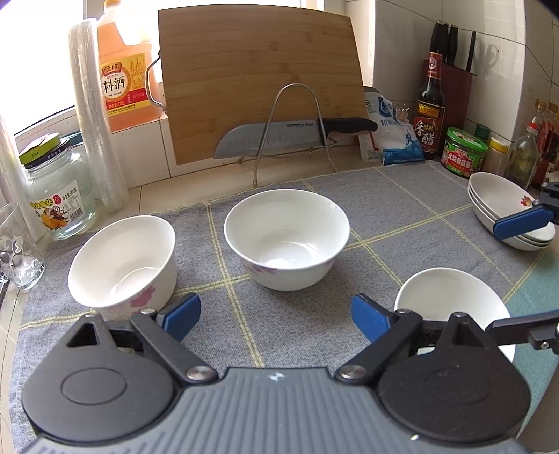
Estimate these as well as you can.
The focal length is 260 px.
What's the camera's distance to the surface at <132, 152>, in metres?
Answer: About 0.375 metres from the camera.
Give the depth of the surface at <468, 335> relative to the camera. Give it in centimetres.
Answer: It's 6.8 centimetres away.
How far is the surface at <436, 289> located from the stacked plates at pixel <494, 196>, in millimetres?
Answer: About 333 millimetres, straight-line.
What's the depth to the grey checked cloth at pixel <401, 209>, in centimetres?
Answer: Depth: 34.0 centimetres.
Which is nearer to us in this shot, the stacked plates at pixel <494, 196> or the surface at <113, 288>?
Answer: It looks like the surface at <113, 288> is nearer.
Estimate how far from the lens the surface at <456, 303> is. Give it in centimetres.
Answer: It's about 18.3 centimetres away.
